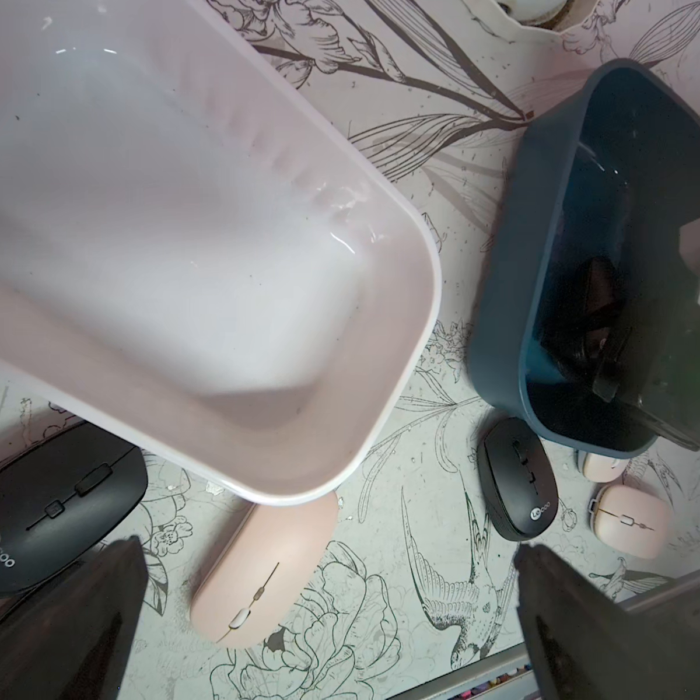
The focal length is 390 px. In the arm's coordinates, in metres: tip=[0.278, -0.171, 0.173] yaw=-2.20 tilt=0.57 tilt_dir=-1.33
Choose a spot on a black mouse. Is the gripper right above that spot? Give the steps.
Black mouse: at (514, 468)
Where the gripper would land: (232, 419)
Gap right in the picture ~ 0.216 m
Gap up in the picture ~ -0.052 m
Picture right, in the arm's axes = (cos(yaw), sin(yaw)) = (cos(-2.20), sin(-2.20)) = (-0.589, -0.808)
Picture up, in the arm's axes = (-sin(yaw), cos(yaw)) = (0.808, -0.589)
Move = gap right * picture right + gap up * picture up = 0.216 * (-0.589, -0.808) + (-0.052) * (0.808, -0.589) = (-0.169, -0.144) m
New position = tip + move = (0.278, -0.171) + (-0.169, -0.144) = (0.109, -0.315) m
Length of the move = sqrt((-0.169)**2 + (-0.144)**2) = 0.222 m
Lined up (within 0.02 m)? 0.222 >= 0.02, so no
